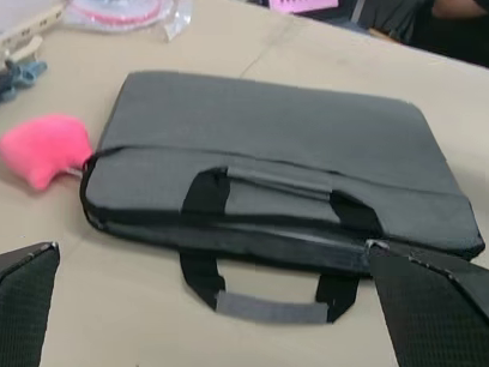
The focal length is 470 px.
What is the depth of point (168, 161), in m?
0.474
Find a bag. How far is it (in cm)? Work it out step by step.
Location: (211, 167)
Edge pixels: (82, 179), (477, 229)
Size in the image = √((477 − 82)² + (229 − 179)²) = 398 px
True size ≈ 37.6 cm
Distance from the camera = focal length × true size / size in the image = 470 × 37.6 / 398 = 44.4 cm
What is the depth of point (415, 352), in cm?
8.3
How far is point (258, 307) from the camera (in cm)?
40.9
